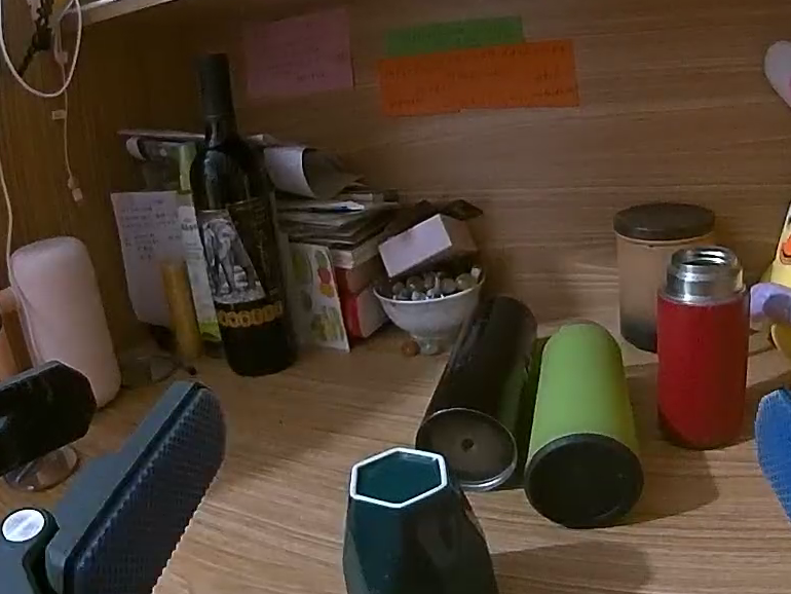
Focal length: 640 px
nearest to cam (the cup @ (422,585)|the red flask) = The cup.
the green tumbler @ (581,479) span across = 5.7cm.
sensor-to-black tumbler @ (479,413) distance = 36.6cm.
